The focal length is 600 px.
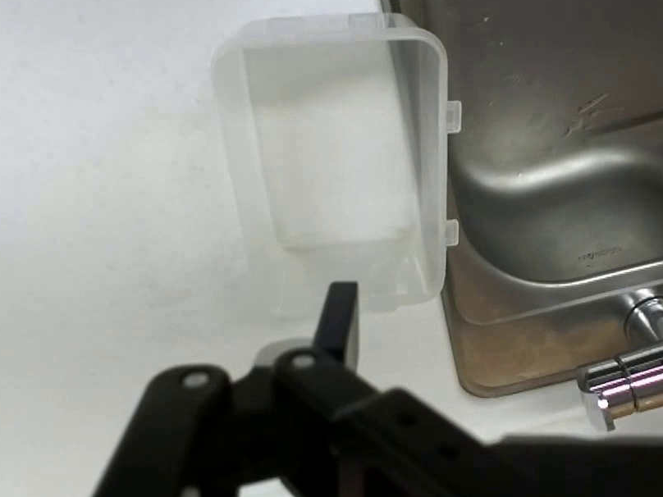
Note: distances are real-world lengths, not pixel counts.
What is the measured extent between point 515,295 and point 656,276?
0.138 metres

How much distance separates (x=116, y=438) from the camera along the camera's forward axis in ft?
1.832

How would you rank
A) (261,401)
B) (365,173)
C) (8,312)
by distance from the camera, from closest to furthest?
1. (261,401)
2. (365,173)
3. (8,312)

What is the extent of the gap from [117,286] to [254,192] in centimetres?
12.9

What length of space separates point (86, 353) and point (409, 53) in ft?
1.119

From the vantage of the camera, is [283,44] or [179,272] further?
[179,272]

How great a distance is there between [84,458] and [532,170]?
0.516 metres

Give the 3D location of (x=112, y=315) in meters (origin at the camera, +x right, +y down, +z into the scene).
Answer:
(-0.164, 0.051, 0.485)

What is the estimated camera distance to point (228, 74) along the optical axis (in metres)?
0.387

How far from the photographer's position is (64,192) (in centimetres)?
42.8

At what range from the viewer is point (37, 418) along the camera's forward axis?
21.31 inches

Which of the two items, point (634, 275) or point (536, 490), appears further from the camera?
point (634, 275)

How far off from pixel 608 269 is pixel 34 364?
0.491 m

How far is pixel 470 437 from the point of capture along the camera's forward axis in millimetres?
87

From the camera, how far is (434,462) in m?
0.081

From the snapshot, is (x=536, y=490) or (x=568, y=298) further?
(x=568, y=298)

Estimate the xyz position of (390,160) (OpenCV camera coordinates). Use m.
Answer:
(0.042, -0.062, 0.421)

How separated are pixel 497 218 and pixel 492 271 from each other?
0.113 meters

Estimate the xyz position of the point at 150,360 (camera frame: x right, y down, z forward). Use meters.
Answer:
(-0.144, 0.090, 0.511)

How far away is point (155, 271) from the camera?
1.524ft

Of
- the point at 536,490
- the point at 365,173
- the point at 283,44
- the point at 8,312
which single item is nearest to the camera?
the point at 536,490

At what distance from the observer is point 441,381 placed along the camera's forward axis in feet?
1.796

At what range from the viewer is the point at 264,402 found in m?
0.115
